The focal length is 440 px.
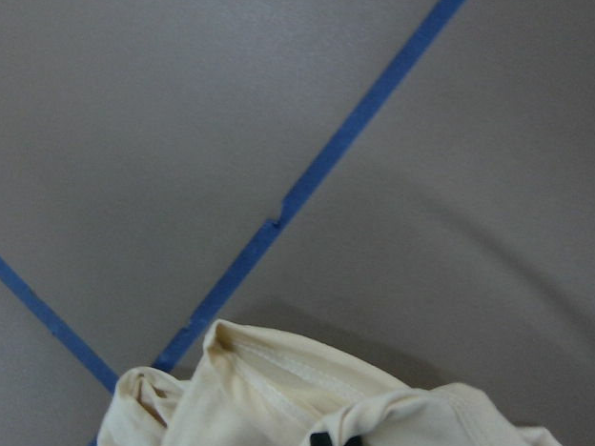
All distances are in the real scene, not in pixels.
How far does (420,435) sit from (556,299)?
8.7 centimetres

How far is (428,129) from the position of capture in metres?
0.207

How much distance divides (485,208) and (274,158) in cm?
10.2

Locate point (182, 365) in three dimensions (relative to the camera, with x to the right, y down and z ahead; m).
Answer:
(-0.061, 0.075, 0.233)

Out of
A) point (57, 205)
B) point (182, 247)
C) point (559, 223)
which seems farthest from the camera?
point (57, 205)

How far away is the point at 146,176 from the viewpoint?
23.8cm

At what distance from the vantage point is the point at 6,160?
0.863ft

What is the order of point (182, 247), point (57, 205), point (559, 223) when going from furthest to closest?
1. point (57, 205)
2. point (182, 247)
3. point (559, 223)

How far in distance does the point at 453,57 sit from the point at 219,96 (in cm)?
11.5

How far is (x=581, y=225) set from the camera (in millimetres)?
193

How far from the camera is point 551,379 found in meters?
0.194

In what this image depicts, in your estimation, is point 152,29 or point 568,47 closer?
point 568,47

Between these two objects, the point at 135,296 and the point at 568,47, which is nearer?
the point at 568,47

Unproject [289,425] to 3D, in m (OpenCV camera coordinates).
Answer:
(-0.004, 0.088, 0.191)

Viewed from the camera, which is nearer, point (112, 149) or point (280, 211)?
point (280, 211)

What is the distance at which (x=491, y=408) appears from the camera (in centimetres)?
17.1

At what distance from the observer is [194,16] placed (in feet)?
0.753

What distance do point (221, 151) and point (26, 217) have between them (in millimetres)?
130

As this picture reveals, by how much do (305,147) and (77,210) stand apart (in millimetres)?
135

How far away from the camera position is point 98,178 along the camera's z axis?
246 mm

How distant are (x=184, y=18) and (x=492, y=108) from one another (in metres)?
0.161

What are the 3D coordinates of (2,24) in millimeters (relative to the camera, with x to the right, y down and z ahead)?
(-179, -121, 265)

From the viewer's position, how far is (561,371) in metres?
0.193
